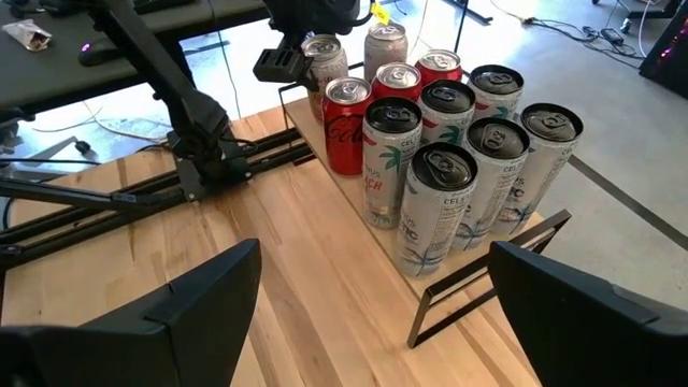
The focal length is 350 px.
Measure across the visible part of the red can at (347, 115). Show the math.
Real size ≈ 12.6 cm
Opposite edges: (347, 77), (347, 174)
Size in the image = 174 - 77 = 97 px
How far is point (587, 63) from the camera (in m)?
2.51
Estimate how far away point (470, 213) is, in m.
0.35
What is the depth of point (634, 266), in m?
1.50
